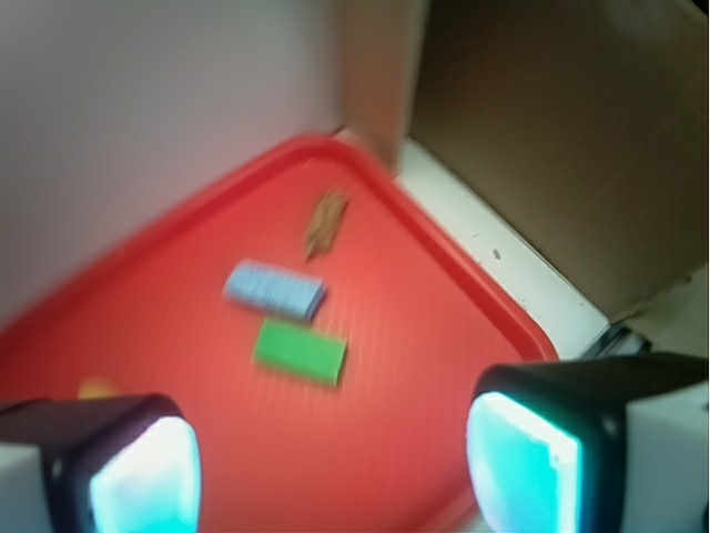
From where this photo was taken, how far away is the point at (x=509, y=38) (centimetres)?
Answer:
That's 21.4 cm.
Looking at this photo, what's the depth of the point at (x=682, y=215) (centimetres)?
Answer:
Close to 17.9 cm.
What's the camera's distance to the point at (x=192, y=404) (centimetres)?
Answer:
Roughly 25.8 cm.
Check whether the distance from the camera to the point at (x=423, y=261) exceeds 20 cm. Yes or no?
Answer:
Yes
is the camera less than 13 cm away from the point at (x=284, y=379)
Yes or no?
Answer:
No
